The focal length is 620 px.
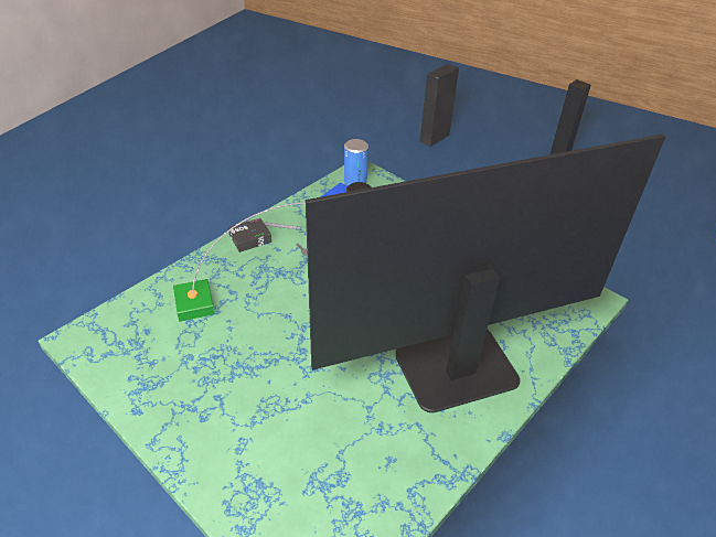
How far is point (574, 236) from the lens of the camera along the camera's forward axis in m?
1.115

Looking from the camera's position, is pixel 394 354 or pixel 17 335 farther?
pixel 17 335

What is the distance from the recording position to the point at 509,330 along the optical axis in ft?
4.477

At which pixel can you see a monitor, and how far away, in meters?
[466, 261], 1.061 meters

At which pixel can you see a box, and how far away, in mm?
(249, 235), 1528 mm

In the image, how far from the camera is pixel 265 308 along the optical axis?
1.392 m

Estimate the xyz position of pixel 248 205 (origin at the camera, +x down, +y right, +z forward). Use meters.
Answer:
(-0.276, -0.479, 2.706)

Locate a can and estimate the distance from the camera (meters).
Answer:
[355, 161], 1.671 meters

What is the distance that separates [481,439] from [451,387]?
117 mm

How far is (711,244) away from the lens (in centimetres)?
260.0

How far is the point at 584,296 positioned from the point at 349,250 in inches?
22.30

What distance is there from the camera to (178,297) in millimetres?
1367

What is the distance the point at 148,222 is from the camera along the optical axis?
260.5cm

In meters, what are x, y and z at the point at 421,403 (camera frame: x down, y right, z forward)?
(0.260, 0.124, 1.209)

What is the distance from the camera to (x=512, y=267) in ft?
3.658

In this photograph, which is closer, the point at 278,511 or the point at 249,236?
the point at 278,511

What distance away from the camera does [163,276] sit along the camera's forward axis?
1.457m

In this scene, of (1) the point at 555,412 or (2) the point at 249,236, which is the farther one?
(1) the point at 555,412

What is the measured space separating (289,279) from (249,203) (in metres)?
1.333

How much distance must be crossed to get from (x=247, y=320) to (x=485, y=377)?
52.2cm
